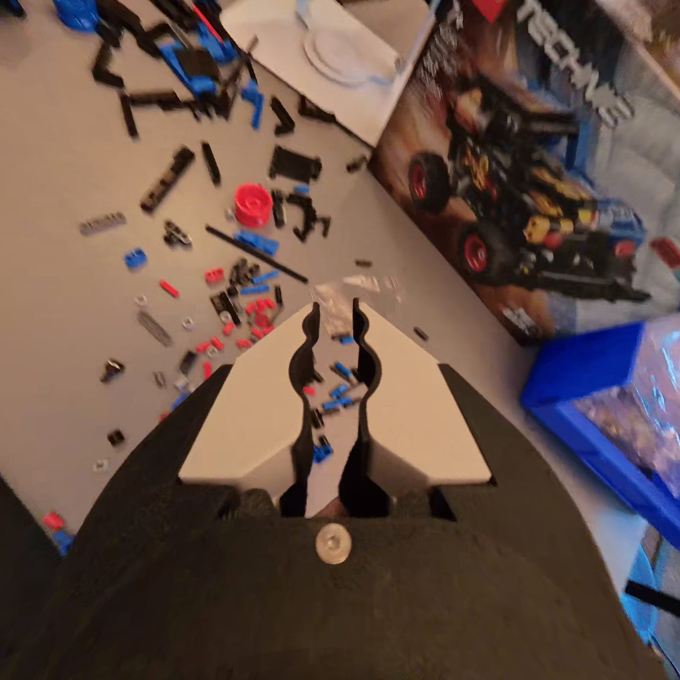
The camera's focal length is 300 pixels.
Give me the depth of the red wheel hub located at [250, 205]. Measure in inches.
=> It's roughly 10.1 in from the lens.
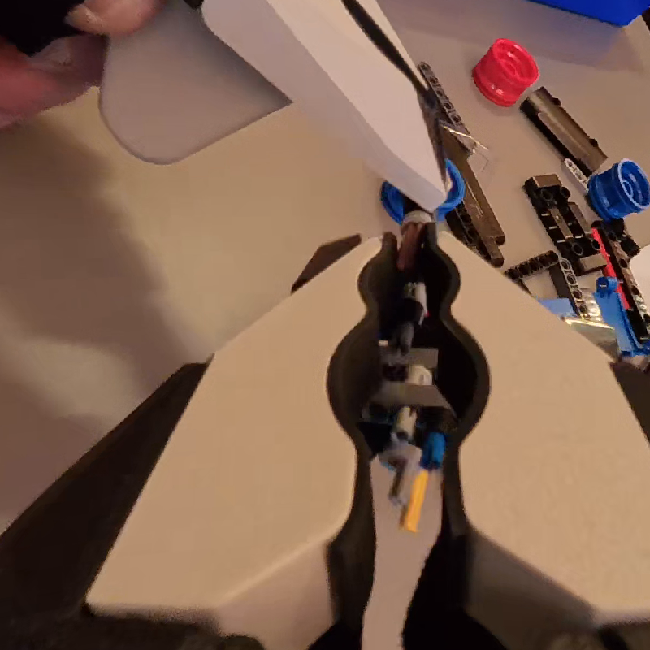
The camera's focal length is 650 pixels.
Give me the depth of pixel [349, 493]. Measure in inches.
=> It's roughly 3.0 in from the lens.
